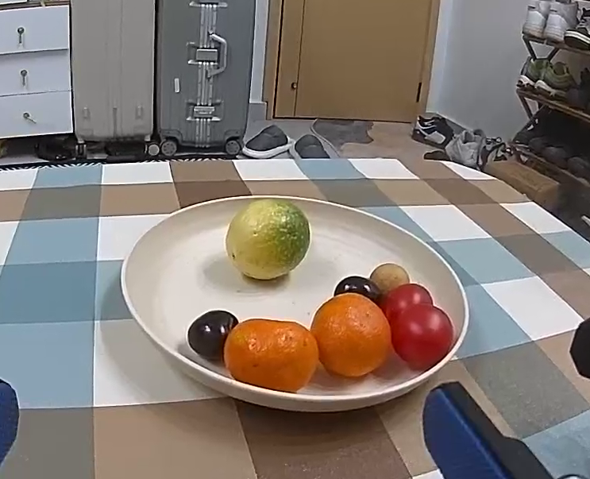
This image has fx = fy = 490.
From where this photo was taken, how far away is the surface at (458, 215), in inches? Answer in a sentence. Looking through the camera, the surface at (458, 215) is about 17.6 inches away.
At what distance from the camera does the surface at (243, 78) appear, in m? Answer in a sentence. Along the camera's viewing axis, the surface at (243, 78) is 1.698 metres out.
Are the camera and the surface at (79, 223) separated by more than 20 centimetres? yes
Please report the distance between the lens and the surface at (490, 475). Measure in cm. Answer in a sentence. The distance between the lens and the surface at (490, 475) is 7.5 centimetres.
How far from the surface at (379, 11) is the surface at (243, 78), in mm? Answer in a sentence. Between the surface at (243, 78) and the surface at (379, 11), the distance is 1010 millimetres.
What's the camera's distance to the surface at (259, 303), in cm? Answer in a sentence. The z-distance from the camera to the surface at (259, 303) is 28.5 centimetres.
